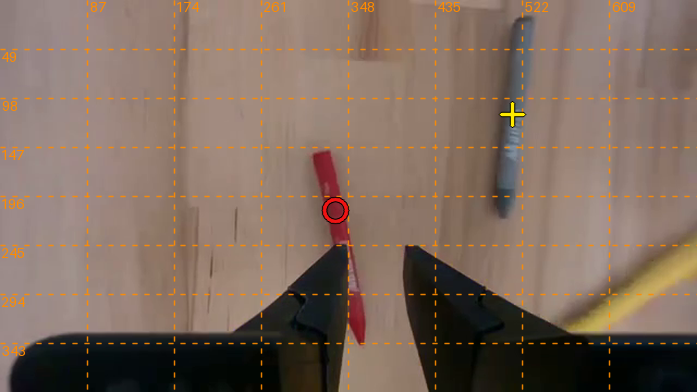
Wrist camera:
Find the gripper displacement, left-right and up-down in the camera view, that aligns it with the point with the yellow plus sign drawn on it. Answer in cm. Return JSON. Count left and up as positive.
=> {"left_cm": -6.3, "up_cm": 3.5}
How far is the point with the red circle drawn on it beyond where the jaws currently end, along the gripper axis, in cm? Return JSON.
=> {"answer_cm": 4.5}
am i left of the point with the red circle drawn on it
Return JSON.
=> {"answer": false}
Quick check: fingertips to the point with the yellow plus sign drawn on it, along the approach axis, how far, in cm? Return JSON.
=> {"answer_cm": 6.5}
